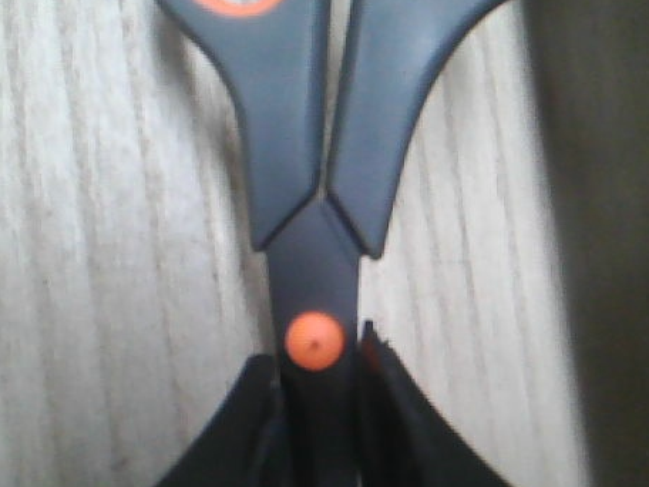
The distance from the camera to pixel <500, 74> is 188 mm.
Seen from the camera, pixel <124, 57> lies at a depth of 147 mm.
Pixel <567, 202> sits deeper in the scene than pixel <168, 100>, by 42 mm.
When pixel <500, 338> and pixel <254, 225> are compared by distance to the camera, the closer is pixel <254, 225>.
